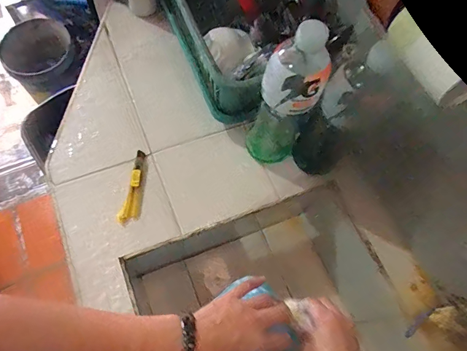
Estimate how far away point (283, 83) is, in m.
0.561
